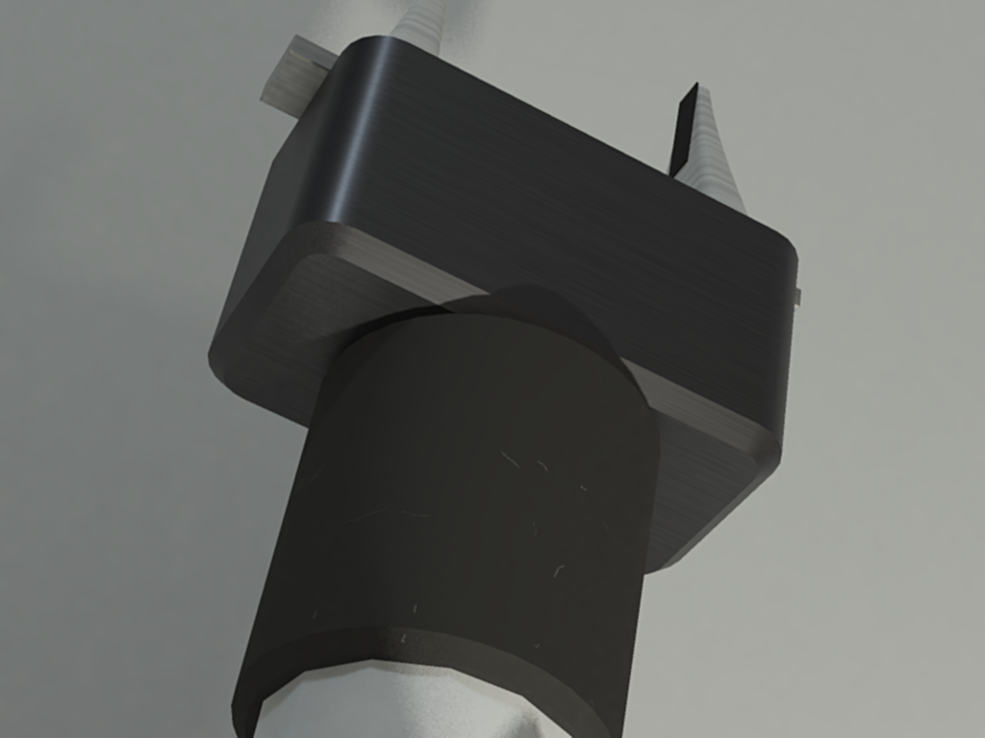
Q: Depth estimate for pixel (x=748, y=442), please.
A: around 16.1 inches
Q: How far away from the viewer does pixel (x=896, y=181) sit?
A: around 25.9 inches
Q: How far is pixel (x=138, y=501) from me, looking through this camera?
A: around 23.0 inches
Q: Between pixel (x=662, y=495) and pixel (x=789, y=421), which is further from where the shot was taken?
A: pixel (x=789, y=421)
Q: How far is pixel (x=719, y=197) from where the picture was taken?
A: around 18.1 inches
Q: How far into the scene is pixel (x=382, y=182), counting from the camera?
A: around 15.6 inches
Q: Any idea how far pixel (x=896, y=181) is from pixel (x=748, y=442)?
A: around 10.6 inches
